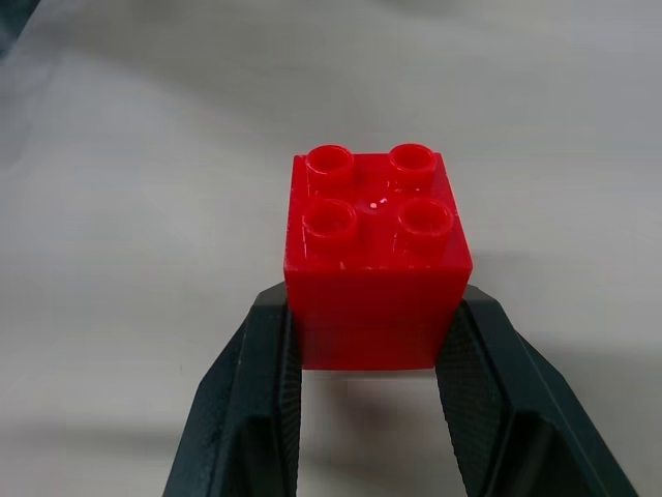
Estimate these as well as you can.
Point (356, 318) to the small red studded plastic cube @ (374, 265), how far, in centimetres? My estimate is 1.3 centimetres.
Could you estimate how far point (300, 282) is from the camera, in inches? 2.8 inches from the camera.
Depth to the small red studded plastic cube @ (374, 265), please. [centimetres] It's 6.9 centimetres away.
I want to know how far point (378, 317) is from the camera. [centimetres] Roughly 7.6 centimetres.
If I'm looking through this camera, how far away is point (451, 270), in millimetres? It's 68 millimetres away.
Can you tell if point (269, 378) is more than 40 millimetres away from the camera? Yes.
